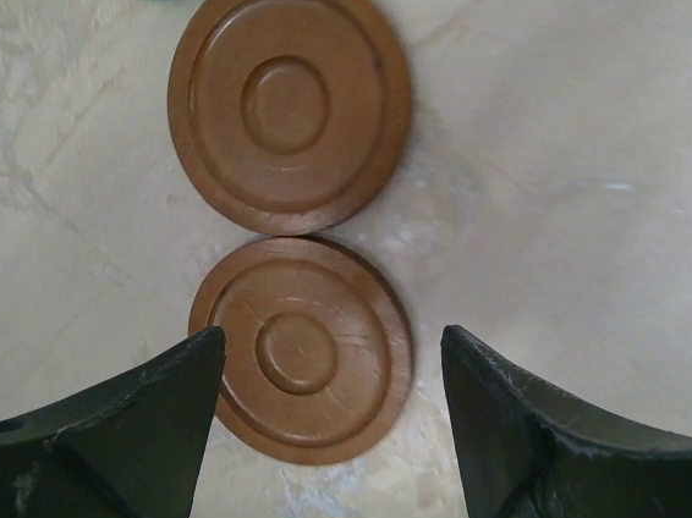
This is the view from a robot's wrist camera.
Need the farther of the spot at 384,352 and the spot at 242,496 from the camera.
Answer: spot at 242,496
Give me the depth of the spot at 280,375. I need it in inches. Just the number.
Answer: 9
Can you tell if the spot at 443,517 is more than 12 inches away from the camera?
Answer: no
What's the spatial distance between the spot at 242,496 and the spot at 384,352? I need it in inches. Just the number.
Answer: 5
Tell me the distance from the viewpoint to the spot at 176,18. I need it in inches. Just the number.
Answer: 8
what depth is the spot at 217,136 at
I need it in inches. Just the number.
Answer: 8
